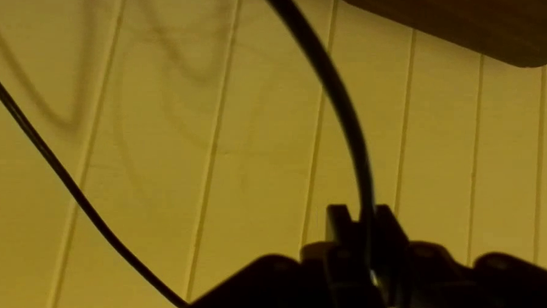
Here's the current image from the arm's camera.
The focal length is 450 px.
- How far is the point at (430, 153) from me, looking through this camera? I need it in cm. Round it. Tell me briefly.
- The camera sees the point at (430, 153) at a depth of 40 cm.
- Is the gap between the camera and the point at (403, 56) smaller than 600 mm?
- Yes
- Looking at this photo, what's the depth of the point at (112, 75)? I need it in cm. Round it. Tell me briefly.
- The camera sees the point at (112, 75) at a depth of 31 cm.
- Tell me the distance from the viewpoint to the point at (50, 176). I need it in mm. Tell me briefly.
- The camera is separated from the point at (50, 176) by 284 mm.
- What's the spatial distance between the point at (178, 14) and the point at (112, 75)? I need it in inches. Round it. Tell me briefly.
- Measured point to point, the point at (178, 14) and the point at (112, 75) are 3 in apart.
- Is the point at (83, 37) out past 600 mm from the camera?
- No
